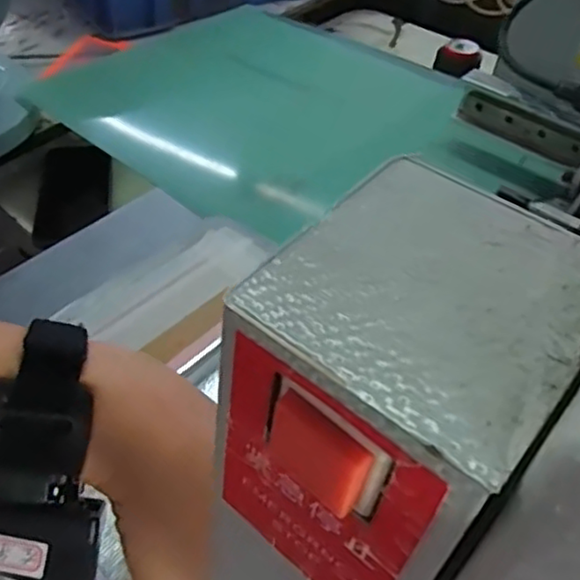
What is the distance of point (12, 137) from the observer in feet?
1.821

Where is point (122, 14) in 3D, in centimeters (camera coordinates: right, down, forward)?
(-19.1, -31.9, 72.3)

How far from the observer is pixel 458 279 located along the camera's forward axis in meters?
0.107

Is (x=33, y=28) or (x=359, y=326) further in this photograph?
(x=33, y=28)

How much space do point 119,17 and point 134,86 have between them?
12.6 cm

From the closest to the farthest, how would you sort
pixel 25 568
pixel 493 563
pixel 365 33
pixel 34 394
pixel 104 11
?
pixel 493 563 → pixel 34 394 → pixel 25 568 → pixel 104 11 → pixel 365 33

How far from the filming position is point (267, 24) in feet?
2.297

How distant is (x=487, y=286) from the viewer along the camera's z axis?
0.350 feet

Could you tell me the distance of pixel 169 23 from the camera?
0.763 meters

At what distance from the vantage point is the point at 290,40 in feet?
2.354

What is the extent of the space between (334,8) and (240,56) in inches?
10.17

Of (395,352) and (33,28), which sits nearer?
(395,352)

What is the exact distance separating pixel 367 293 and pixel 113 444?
0.496 feet

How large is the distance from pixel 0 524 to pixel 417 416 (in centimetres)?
20.3

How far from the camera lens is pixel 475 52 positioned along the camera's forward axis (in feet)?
2.278

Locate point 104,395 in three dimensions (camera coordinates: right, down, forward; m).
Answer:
(-0.063, 0.035, 0.223)

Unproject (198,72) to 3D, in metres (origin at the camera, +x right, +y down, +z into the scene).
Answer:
(-0.098, -0.236, 0.697)

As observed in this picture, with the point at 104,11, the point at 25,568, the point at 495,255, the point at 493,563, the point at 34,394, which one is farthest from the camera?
the point at 104,11

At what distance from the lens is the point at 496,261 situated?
11.0 centimetres

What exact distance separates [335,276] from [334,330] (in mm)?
10

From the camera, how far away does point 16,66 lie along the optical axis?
2.229 ft

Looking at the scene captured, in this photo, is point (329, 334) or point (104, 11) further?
point (104, 11)

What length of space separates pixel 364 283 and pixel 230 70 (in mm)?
660
